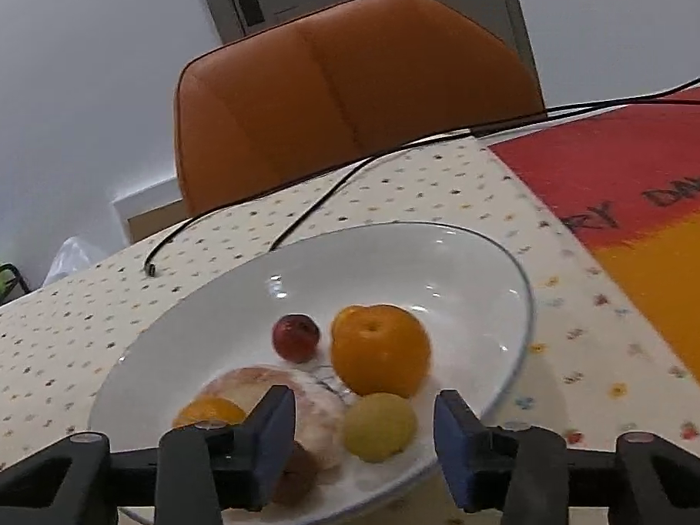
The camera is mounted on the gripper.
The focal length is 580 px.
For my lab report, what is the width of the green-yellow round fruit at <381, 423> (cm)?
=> 2.9 centimetres
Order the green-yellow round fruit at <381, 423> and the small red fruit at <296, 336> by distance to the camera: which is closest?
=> the green-yellow round fruit
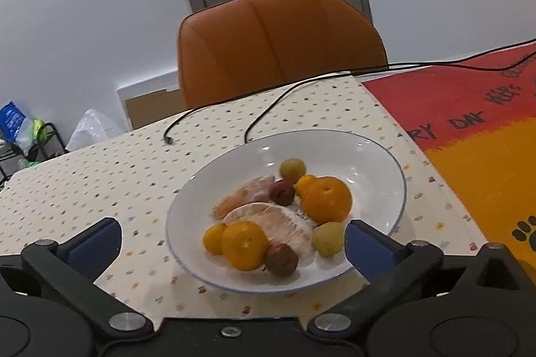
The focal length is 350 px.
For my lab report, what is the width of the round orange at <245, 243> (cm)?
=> 3.6 centimetres
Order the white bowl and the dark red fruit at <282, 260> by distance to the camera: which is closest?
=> the dark red fruit
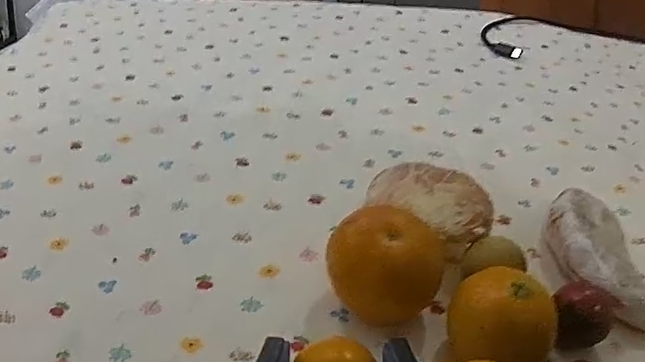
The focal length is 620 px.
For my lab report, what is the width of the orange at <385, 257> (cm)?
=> 4.1 centimetres
